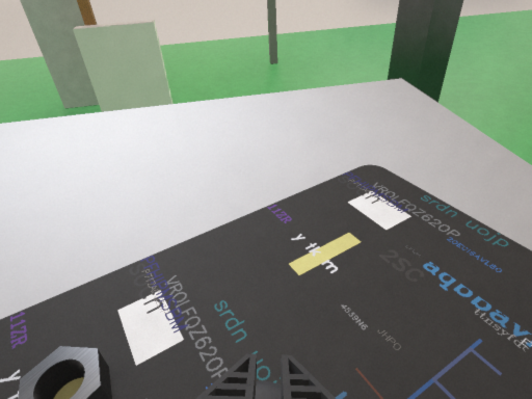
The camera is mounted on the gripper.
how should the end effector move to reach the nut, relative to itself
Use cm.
left by 11.4, down by 5.6, forward by 5.7

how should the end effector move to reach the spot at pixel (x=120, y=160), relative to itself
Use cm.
left by 17.7, up by 2.5, forward by 29.6

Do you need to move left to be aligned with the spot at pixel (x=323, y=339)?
no

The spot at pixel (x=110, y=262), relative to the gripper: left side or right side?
left

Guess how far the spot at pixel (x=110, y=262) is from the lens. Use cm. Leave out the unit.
27.8

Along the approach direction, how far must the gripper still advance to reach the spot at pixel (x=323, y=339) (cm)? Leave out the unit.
8.1

